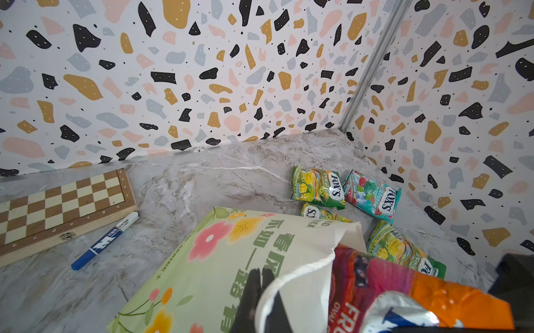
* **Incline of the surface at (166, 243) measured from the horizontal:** 0°
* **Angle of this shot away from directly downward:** 47°
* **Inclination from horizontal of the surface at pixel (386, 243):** 9°
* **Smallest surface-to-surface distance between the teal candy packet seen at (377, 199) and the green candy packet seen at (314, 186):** 15 millimeters
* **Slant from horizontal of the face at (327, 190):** 18°
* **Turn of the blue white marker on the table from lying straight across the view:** 62°
